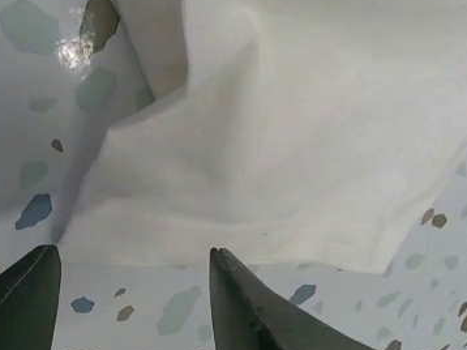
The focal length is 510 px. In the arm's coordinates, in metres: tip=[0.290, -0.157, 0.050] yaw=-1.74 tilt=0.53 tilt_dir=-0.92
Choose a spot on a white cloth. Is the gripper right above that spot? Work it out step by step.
White cloth: pixel (354, 58)
Going straight down, the gripper lands at: (99, 202)
Offset right in the image ≈ 0.096 m
Offset up in the image ≈ 0.045 m
Image right, in the arm's axes = (cos(yaw), sin(yaw)) = (cos(-1.74), sin(-1.74)) = (-0.168, -0.986)
Image up, in the arm's axes = (-sin(yaw), cos(yaw)) = (0.986, -0.168)
Move = offset right · image right + offset up · image up = 0.096 · (-0.168, -0.986) + 0.045 · (0.986, -0.168) = (0.028, -0.102) m
Target = tip + move = (0.290, -0.157) + (0.028, -0.102) = (0.318, -0.259) m
Length of the move = √(0.028² + (-0.102)²) = 0.106 m
Lined up (within 0.02 m)? 0.106 ≥ 0.02, so no
